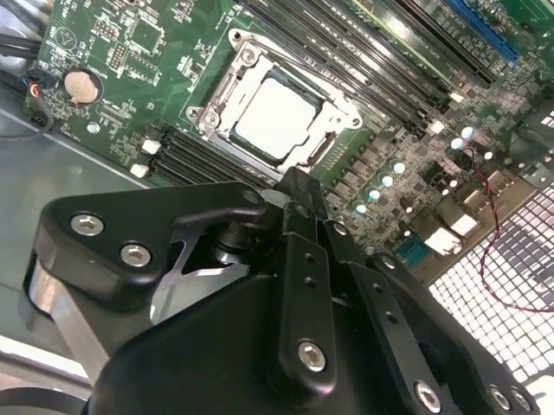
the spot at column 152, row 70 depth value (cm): 21.8
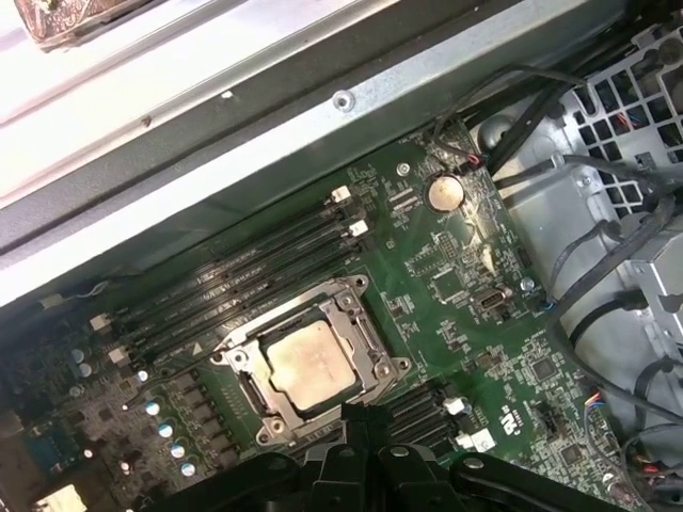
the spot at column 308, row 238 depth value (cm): 24.5
